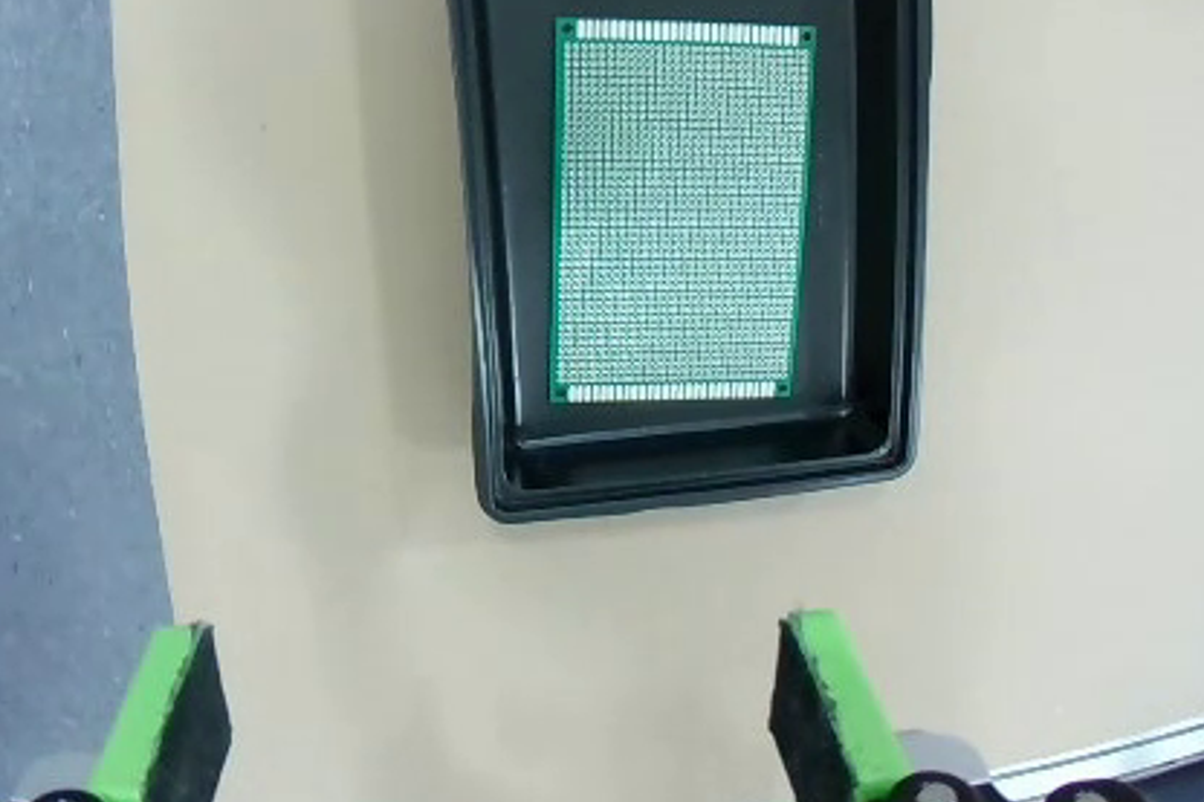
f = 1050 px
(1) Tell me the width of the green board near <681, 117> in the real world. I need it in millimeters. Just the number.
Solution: 80
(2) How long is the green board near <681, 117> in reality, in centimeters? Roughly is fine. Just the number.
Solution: 12
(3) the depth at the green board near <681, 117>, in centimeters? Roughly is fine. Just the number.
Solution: 31
